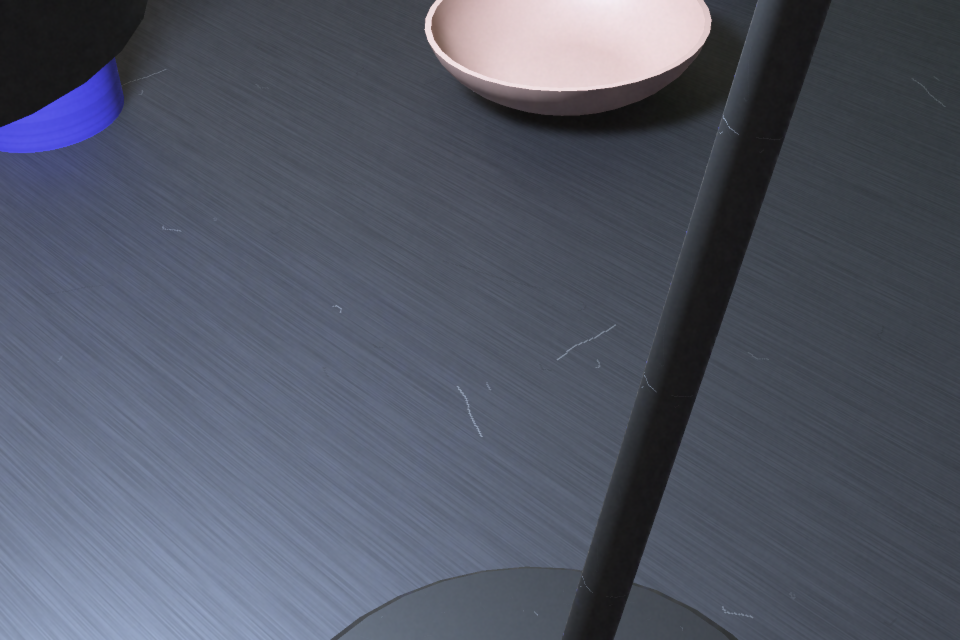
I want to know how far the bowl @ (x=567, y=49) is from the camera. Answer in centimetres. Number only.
71.5
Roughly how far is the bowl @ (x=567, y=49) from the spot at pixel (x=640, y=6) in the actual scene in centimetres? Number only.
4.4
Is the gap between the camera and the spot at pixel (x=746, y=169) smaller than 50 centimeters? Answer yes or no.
yes
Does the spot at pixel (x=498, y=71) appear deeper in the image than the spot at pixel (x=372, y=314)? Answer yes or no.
yes
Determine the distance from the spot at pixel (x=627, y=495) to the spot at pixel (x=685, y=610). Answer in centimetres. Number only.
12.4
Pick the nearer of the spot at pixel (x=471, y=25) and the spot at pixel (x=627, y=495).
spot at pixel (x=627, y=495)
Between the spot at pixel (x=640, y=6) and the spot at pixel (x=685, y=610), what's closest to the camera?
spot at pixel (x=685, y=610)
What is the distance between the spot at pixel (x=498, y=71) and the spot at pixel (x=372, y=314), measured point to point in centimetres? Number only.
19.1
